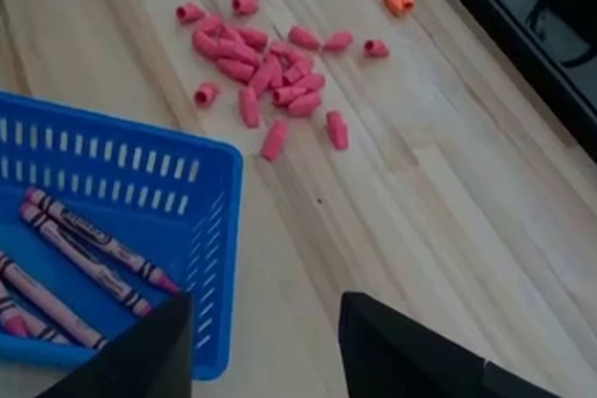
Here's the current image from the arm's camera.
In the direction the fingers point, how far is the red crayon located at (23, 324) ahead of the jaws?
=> Approximately 11.0 cm.
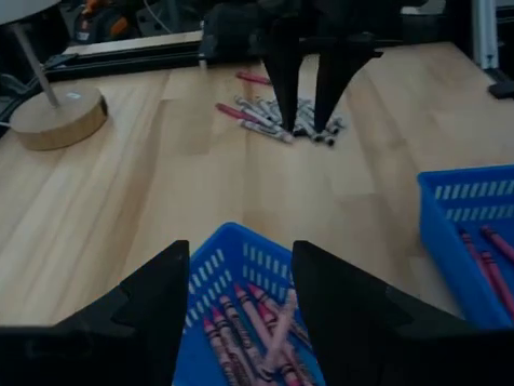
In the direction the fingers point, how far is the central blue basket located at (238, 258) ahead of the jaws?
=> Approximately 14.9 cm.
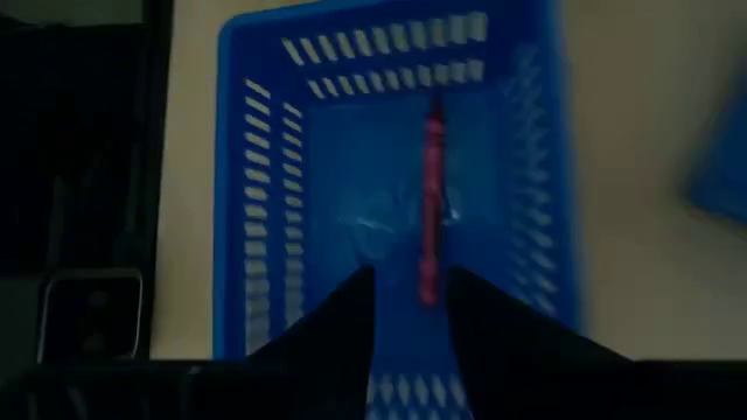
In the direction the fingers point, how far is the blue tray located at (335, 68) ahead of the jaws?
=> Approximately 7.3 cm.
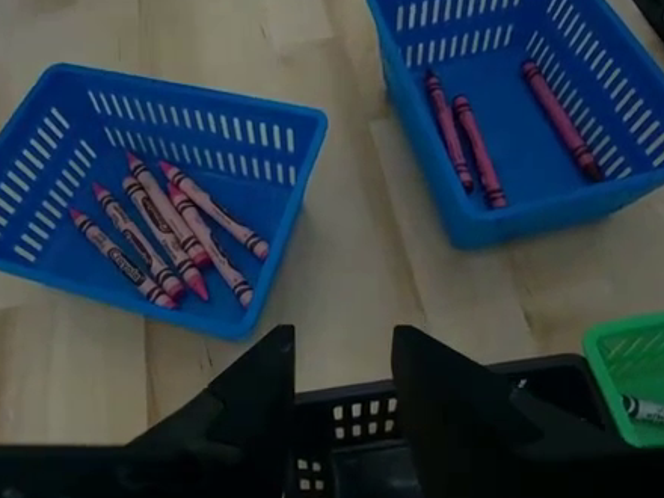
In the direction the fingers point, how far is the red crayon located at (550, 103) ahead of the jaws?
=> Approximately 19.7 cm.
